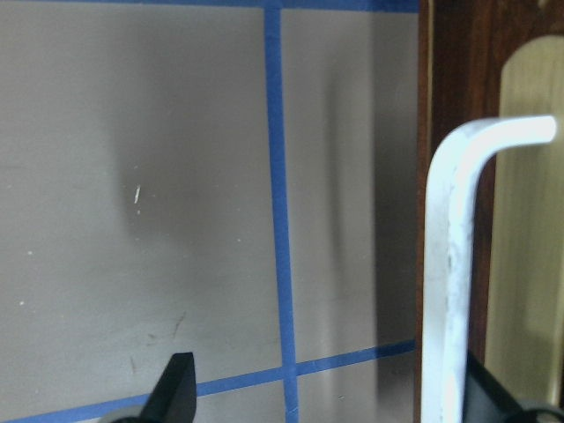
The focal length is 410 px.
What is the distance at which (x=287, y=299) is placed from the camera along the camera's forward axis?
10.92 inches

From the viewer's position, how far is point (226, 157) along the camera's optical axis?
0.806ft

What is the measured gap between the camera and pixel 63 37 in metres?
0.208

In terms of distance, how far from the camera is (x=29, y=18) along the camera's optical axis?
0.661 feet

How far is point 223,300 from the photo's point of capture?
265 millimetres

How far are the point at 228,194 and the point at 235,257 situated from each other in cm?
4.1

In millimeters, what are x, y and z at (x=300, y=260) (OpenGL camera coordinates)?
(11, -32, -274)

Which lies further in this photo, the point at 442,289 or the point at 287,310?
the point at 287,310

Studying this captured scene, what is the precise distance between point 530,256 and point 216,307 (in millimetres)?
185

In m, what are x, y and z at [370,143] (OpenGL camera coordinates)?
(0.057, 0.046, -0.270)

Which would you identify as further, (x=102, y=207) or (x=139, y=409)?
(x=139, y=409)

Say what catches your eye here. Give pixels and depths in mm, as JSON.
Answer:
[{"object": "white handle", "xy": [449, 265], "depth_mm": 118}]

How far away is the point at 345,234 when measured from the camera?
280 mm

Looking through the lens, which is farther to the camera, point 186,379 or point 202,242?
point 202,242

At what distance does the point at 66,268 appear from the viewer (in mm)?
232

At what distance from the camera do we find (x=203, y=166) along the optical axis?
0.243 metres

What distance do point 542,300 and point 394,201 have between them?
15.4 cm

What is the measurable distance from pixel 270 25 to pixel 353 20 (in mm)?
53
